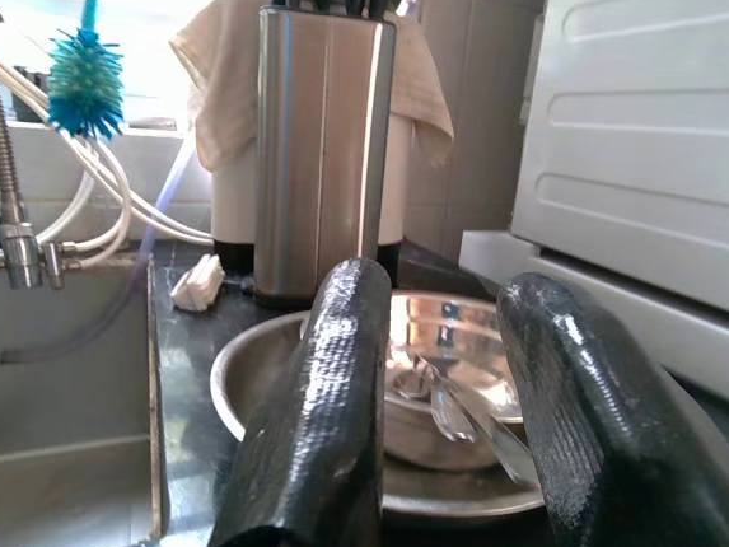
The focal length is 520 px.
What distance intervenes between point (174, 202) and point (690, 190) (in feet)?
1.67

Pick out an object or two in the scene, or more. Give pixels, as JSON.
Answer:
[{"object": "spoon", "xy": [454, 412]}]

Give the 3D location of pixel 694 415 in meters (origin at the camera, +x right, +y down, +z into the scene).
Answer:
(0.039, 0.017, 0.059)

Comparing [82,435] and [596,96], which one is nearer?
[596,96]

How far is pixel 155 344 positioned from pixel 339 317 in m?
0.31

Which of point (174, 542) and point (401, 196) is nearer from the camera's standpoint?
point (174, 542)

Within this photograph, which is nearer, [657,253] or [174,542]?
[174,542]

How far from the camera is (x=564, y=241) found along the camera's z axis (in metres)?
0.54

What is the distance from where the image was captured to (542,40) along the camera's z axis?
0.57 m

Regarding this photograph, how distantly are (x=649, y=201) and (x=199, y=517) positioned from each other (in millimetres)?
431

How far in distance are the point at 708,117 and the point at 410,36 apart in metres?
0.28

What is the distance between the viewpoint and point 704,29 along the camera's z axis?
40.1cm

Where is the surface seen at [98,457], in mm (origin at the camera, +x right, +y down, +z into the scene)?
(-298, 207, 572)

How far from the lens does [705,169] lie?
399mm

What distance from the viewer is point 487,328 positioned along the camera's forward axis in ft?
1.02

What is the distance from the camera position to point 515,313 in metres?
0.09

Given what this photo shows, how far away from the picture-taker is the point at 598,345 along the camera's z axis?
0.07 m

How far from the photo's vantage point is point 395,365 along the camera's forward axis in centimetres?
28.8
